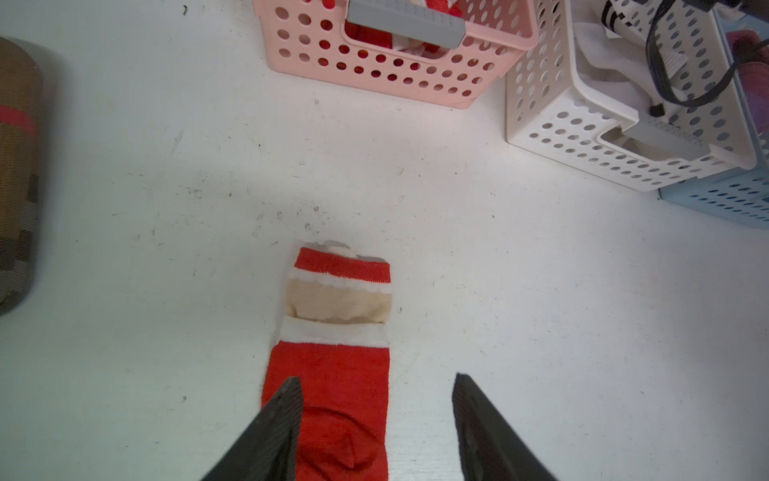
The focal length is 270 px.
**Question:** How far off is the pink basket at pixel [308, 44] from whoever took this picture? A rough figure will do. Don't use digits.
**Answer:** two hundred one millimetres

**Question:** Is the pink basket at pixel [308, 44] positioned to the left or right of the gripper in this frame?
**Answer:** left

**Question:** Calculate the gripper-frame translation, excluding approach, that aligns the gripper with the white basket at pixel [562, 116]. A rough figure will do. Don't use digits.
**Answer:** right: one hundred fifty-seven millimetres / up: seventy millimetres

